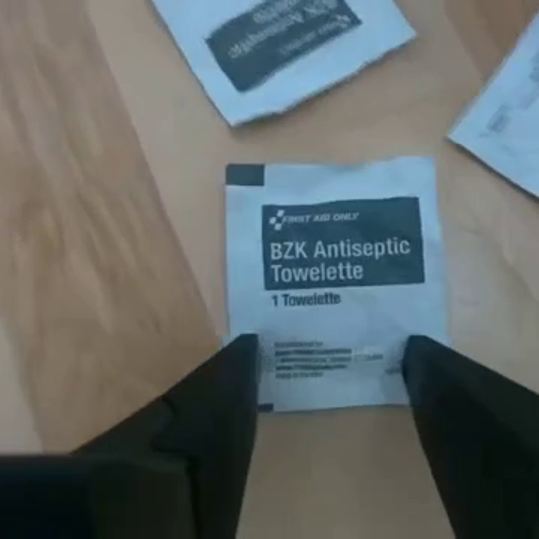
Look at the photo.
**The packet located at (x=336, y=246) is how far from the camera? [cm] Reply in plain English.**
The depth of the packet located at (x=336, y=246) is 11.0 cm.

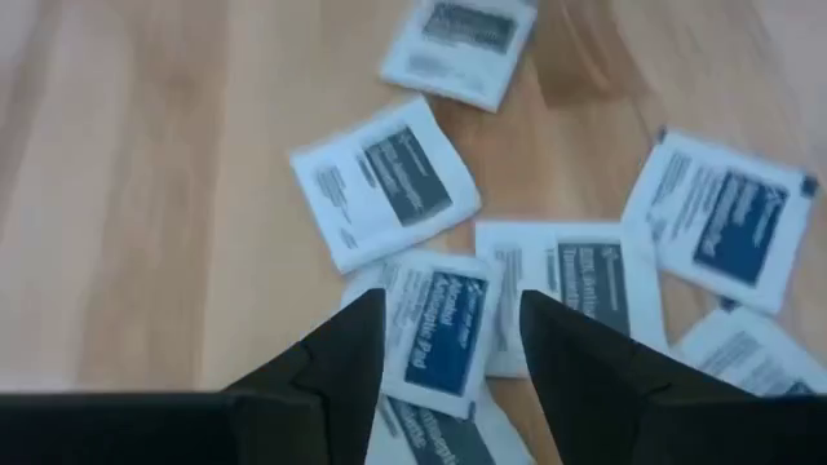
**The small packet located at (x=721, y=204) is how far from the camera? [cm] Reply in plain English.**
The depth of the small packet located at (x=721, y=204) is 13.7 cm.

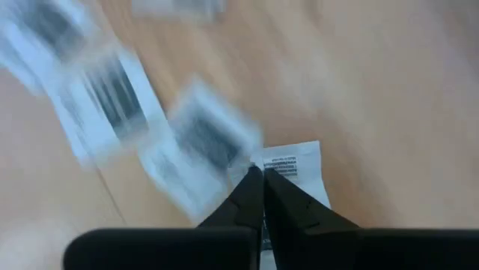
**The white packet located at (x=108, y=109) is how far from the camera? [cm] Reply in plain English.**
The depth of the white packet located at (x=108, y=109) is 12.7 cm.

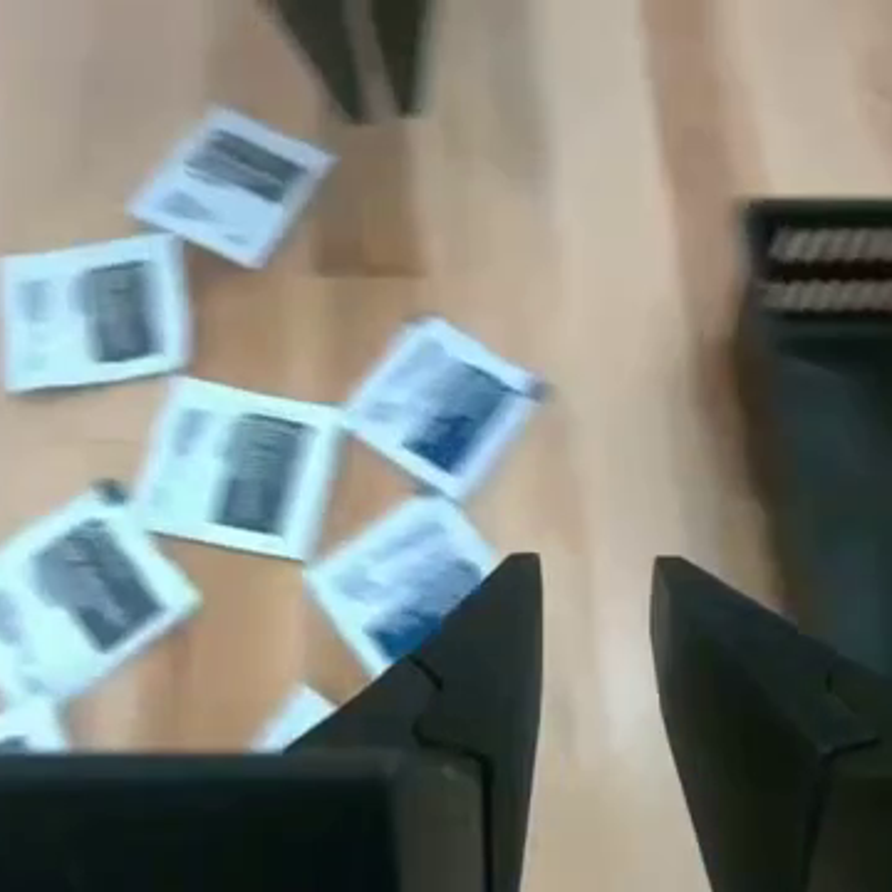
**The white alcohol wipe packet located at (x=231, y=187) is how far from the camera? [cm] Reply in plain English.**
The depth of the white alcohol wipe packet located at (x=231, y=187) is 28.6 cm.

